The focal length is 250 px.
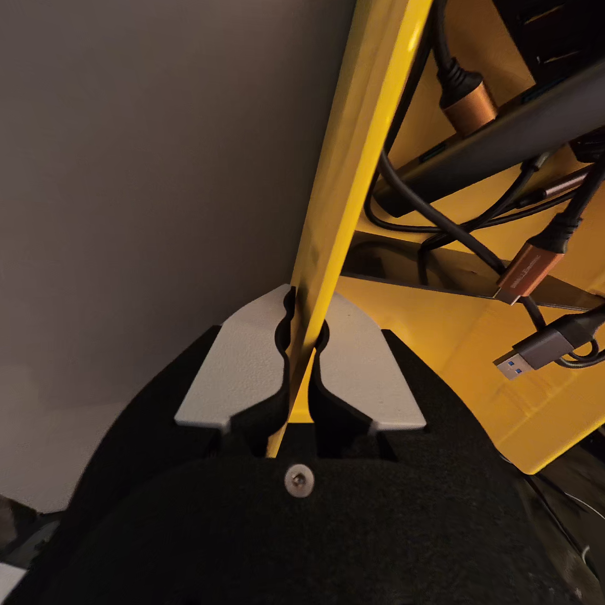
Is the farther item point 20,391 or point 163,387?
point 20,391

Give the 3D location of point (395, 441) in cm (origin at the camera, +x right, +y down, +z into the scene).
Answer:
(2.2, 3.3, 6.0)

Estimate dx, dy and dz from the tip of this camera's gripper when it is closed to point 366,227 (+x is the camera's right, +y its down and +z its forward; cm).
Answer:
(4.5, -4.3, 3.0)

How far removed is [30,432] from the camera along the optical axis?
23.5 centimetres

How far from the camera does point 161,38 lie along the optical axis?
115 millimetres

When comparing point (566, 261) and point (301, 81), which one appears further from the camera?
point (566, 261)

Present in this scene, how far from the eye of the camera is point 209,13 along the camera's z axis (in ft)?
0.371

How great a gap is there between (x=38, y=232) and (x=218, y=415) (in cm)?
17.2

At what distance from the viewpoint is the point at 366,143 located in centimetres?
6.8

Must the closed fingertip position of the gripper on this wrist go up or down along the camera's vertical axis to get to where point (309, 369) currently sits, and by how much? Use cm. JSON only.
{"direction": "down", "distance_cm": 6.8}

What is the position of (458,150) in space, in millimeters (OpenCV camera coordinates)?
(72, -70, 116)

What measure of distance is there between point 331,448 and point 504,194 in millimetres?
243

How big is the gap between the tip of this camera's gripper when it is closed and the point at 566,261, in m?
0.190

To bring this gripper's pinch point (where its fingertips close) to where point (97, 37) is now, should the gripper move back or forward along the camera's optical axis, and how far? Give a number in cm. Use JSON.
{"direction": "back", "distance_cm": 3.2}

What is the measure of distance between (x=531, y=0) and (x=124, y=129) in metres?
0.181

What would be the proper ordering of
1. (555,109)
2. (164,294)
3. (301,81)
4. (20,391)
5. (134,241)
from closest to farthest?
(555,109)
(301,81)
(134,241)
(164,294)
(20,391)

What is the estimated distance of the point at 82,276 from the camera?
16.5 cm

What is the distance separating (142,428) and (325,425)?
0.157 ft

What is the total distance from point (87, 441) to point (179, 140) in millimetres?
295

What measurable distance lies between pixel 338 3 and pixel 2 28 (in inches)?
5.67

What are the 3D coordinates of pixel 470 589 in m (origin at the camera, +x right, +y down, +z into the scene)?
(0.025, 0.043, 0.038)

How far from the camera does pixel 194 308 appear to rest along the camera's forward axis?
19.1 centimetres

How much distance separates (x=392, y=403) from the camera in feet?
0.225

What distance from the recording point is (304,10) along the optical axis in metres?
0.117

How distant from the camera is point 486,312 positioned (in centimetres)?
22.8

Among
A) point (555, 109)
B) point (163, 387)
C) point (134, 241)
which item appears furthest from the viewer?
point (134, 241)

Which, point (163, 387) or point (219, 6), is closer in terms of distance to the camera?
point (163, 387)
